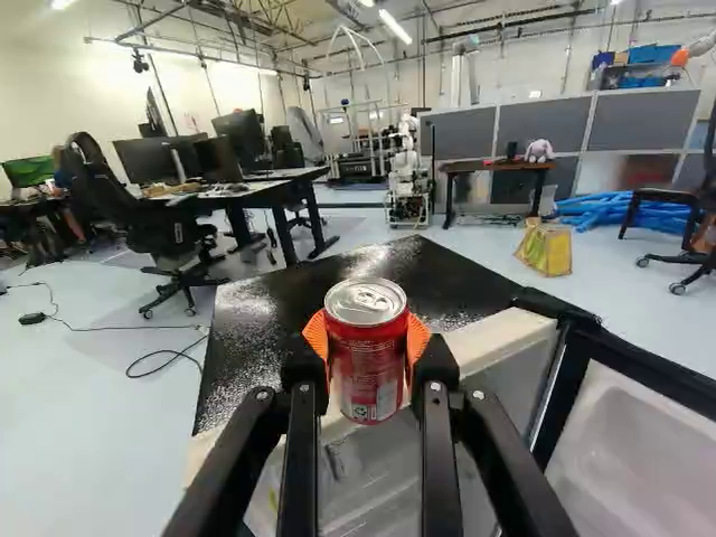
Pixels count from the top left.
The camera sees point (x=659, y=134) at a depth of 2.49 m.
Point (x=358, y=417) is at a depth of 0.20 m.
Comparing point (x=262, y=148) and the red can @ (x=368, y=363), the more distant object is point (x=262, y=148).
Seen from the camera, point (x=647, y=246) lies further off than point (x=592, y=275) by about 0.31 m.
